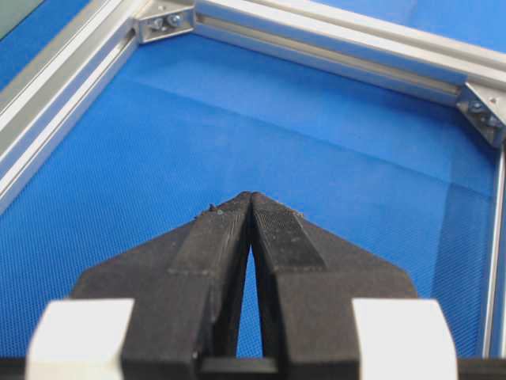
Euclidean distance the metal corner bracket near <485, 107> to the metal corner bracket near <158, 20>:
20 cm
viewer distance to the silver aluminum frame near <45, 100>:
26 cm
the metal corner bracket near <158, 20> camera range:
31 cm
